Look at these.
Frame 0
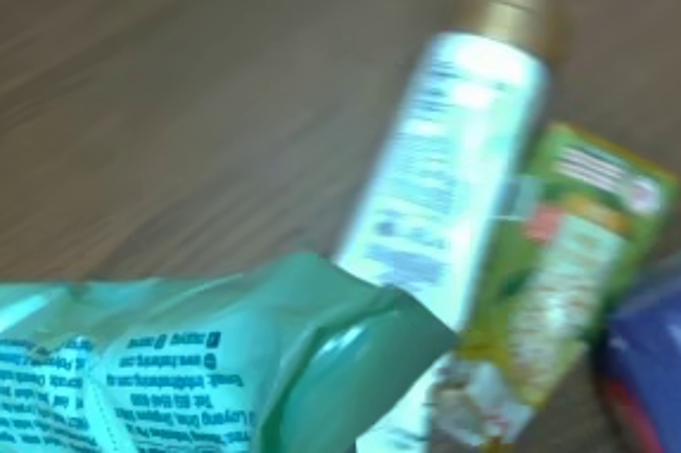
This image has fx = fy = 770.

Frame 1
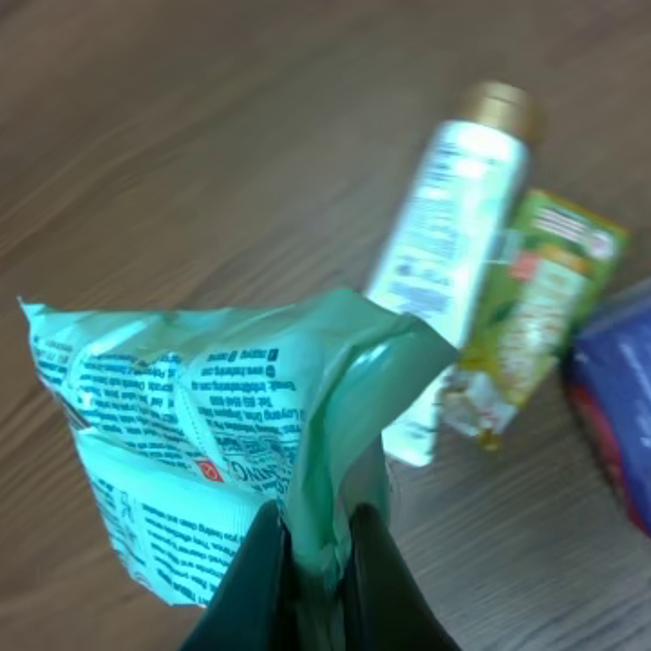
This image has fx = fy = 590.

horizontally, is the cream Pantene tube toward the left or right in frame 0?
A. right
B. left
A.
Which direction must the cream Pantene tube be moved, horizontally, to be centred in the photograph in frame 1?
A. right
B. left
B.
